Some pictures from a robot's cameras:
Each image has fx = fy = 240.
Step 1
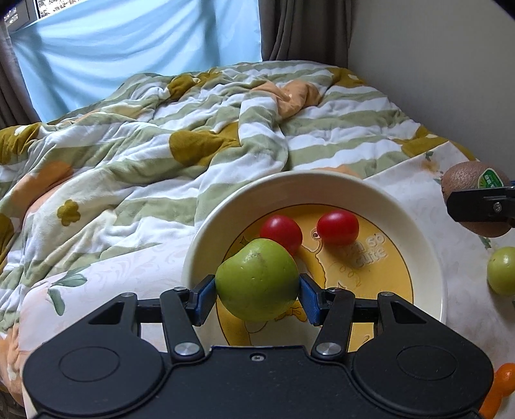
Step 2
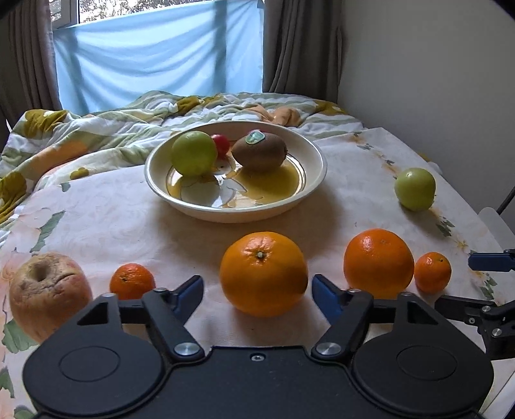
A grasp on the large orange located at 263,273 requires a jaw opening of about 2.2 inches.
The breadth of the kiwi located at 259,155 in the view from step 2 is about 2.2 inches.
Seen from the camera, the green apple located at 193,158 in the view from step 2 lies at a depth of 9.4 inches.
